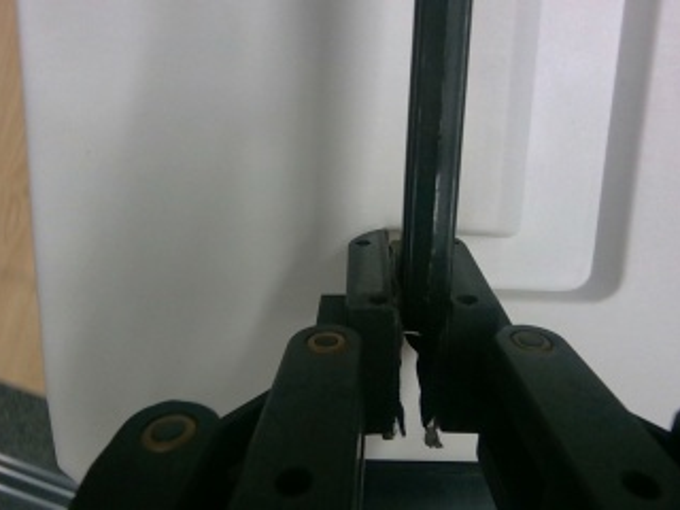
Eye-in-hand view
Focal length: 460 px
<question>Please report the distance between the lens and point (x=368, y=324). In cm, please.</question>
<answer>Depth: 7.3 cm.</answer>
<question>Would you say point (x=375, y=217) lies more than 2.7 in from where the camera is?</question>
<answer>yes</answer>
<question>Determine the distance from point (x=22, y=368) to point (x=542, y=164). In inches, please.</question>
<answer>Around 15.5 in, point to point.</answer>
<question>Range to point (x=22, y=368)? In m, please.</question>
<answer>I'd estimate 0.355 m.</answer>
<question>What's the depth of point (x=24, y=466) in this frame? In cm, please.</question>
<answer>About 103.7 cm.</answer>
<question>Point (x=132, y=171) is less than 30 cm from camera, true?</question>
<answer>yes</answer>
